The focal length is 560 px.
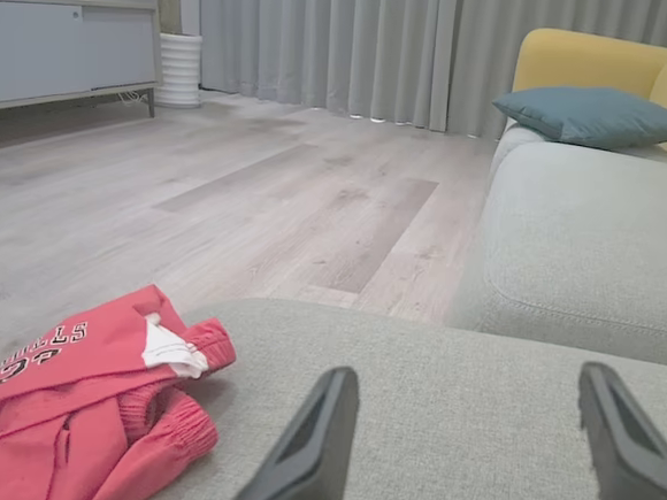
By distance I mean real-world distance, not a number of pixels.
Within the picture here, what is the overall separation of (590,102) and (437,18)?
6.955 feet

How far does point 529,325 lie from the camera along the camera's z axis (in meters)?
0.595

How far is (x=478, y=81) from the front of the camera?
3.585m

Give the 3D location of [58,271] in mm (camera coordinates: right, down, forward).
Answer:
(-594, 56, 1397)

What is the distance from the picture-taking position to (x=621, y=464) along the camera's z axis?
71 mm

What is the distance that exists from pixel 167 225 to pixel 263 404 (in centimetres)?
142.1

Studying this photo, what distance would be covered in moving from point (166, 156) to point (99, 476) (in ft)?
7.366

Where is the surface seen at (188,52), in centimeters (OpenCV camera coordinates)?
(-73.4, -102.8, 336.8)

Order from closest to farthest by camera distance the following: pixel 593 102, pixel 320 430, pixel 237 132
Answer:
pixel 320 430
pixel 593 102
pixel 237 132

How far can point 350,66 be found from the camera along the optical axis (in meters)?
3.809

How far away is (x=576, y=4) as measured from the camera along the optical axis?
3.273 m

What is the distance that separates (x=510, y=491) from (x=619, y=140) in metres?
1.554

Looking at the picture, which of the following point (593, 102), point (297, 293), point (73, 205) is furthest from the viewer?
point (73, 205)

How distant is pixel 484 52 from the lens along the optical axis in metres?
3.528

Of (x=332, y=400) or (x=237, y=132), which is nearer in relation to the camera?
(x=332, y=400)

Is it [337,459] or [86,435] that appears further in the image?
[86,435]

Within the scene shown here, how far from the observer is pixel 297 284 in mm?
1390

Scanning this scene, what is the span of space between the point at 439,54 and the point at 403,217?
201.3 cm

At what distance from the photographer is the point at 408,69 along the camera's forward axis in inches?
144.84

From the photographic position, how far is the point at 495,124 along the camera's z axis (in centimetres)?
360.5

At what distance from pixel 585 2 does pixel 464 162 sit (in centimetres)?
134.9

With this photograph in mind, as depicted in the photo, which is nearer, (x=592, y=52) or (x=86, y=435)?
(x=86, y=435)

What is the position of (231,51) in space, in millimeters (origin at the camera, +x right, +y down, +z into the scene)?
(-616, -1259, 4039)
